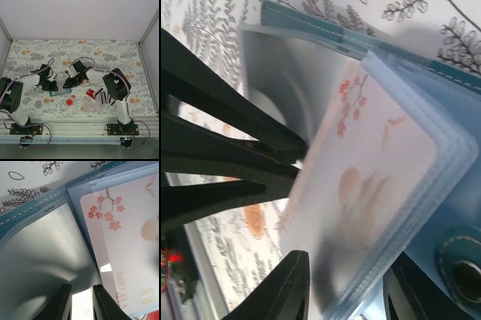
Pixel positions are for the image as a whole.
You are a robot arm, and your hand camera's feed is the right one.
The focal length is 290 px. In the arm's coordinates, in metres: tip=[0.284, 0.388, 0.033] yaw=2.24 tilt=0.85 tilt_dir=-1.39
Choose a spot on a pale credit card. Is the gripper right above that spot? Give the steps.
Pale credit card: at (374, 160)
Where the gripper would land: (350, 264)
Gap right in the image ≈ 0.014 m
Gap up in the image ≈ 0.035 m
Image right, in the arm's axes = (cos(yaw), sin(yaw)) = (cos(2.24), sin(2.24)) = (-0.620, 0.784)
Image up, in the arm's axes = (-sin(yaw), cos(yaw)) = (-0.784, -0.620)
Move = gap right × image right + gap up × image up = 0.014 × (-0.620, 0.784) + 0.035 × (-0.784, -0.620) = (-0.036, -0.011) m
Target = tip + move = (0.284, 0.388) + (-0.036, -0.011) = (0.248, 0.377) m
Distance to move = √((-0.036)² + (-0.011)²) = 0.038 m
Lined up (within 0.02 m)? 0.038 ≥ 0.02, so no
